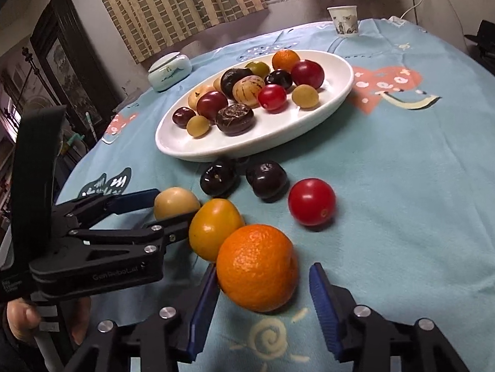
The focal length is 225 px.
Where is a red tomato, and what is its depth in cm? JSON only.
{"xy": [312, 201], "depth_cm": 12.8}
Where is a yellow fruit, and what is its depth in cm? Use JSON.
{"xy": [214, 229], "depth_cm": 13.4}
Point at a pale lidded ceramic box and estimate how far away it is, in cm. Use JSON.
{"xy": [170, 68], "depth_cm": 47.9}
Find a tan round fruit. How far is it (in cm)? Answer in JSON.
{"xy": [176, 203], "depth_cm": 16.0}
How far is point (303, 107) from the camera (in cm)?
21.3
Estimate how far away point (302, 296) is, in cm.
12.2
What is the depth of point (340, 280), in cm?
11.9
